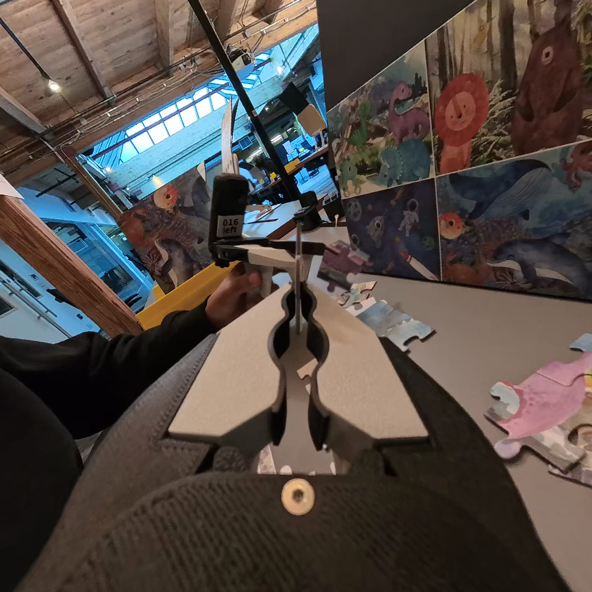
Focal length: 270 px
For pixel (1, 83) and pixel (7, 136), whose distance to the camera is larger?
Pixel (7, 136).
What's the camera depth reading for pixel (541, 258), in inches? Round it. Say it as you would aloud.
Nine inches.
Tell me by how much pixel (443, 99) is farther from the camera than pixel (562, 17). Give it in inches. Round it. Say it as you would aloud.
Three inches.
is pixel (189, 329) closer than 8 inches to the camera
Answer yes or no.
No.
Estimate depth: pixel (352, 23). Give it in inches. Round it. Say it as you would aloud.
Fourteen inches.
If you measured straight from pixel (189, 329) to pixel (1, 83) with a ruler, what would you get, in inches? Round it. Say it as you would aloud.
Two hundred twenty-six inches.
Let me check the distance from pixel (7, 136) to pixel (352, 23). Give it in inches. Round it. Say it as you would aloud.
Two hundred sixty-six inches.
